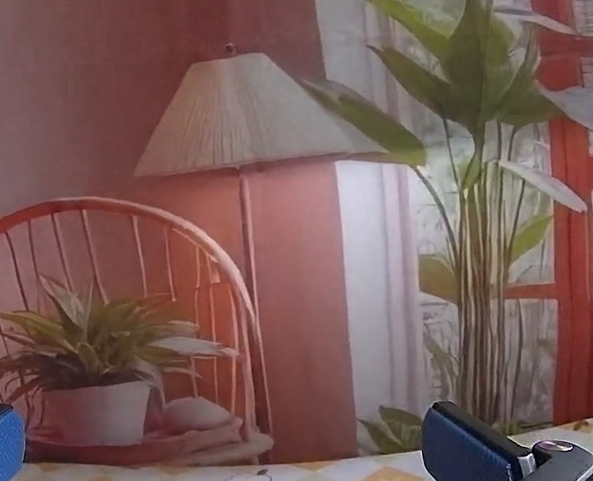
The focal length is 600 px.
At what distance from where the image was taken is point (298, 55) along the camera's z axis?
0.666m

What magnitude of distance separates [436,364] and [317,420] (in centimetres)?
17.5

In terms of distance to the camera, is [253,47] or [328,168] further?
[328,168]

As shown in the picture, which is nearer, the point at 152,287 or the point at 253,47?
the point at 253,47

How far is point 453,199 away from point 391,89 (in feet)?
0.506

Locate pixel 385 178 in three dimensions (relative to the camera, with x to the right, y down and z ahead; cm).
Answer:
(10.6, -7.3, 72.1)

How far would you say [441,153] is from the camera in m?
0.725

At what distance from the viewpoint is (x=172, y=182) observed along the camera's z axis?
679 mm

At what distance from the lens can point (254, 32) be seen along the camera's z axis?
2.139 ft

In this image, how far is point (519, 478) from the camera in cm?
9.1

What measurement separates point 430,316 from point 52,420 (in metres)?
0.519

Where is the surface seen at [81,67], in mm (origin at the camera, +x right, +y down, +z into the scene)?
(-234, -194, 629)

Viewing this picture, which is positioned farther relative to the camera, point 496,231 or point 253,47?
point 496,231

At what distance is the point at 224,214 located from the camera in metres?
0.700

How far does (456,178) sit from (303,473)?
15.42 inches

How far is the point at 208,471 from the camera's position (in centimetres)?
66.8

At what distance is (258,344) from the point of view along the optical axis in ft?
2.481

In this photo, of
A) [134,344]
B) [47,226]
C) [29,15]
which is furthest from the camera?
[134,344]

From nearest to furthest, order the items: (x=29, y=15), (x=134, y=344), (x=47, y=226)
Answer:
(x=29, y=15) → (x=47, y=226) → (x=134, y=344)

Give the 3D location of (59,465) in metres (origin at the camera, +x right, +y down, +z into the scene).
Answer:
(-0.294, 0.284, 0.693)

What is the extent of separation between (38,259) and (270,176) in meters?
0.290

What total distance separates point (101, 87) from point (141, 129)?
66mm

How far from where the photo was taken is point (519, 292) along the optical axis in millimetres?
769
